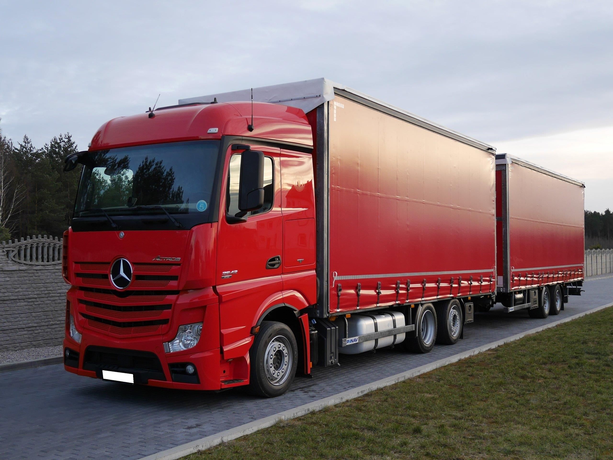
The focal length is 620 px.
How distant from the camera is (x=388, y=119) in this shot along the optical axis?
10141mm

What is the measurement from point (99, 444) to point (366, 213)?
5.10 meters

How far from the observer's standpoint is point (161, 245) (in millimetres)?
6730

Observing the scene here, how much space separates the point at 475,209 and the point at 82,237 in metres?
8.57

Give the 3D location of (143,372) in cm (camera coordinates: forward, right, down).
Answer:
(688, -180, 157)

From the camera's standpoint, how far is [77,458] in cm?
534

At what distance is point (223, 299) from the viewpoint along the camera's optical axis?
6.79m

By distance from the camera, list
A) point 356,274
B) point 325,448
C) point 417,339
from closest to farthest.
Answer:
point 325,448 < point 356,274 < point 417,339

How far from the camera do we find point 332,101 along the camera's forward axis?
8.62 meters

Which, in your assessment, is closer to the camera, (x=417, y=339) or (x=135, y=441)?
(x=135, y=441)

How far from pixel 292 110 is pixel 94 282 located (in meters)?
3.32

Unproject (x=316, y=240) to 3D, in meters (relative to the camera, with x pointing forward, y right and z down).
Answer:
(8.38, 0.14, 0.14)

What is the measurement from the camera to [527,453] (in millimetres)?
5426

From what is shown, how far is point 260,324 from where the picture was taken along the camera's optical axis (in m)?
7.49

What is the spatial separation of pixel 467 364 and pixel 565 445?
406 cm

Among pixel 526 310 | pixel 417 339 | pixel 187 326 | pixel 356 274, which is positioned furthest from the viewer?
pixel 526 310

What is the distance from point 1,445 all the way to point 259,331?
2909 mm

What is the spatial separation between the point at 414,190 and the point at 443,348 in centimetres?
327

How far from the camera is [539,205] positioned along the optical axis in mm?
17547

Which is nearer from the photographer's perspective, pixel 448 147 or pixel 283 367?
pixel 283 367

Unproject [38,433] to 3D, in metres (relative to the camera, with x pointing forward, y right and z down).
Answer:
(6.13, -2.63, 2.00)

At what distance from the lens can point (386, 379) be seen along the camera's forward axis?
832 centimetres

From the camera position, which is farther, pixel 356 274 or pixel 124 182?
pixel 356 274
